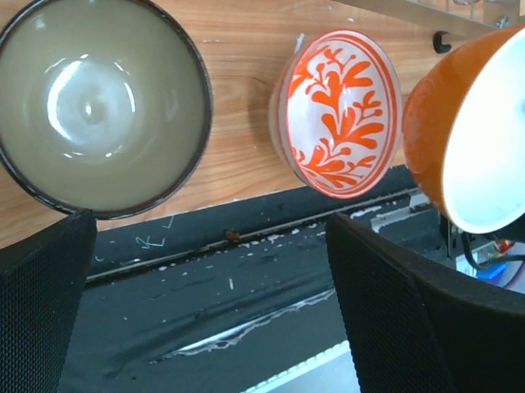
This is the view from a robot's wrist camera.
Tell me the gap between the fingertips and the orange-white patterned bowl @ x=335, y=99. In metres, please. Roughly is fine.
roughly 0.22 m
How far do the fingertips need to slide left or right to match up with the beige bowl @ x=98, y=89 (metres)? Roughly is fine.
0.07 m left
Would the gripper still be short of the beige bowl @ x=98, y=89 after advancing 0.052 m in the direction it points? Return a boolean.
true
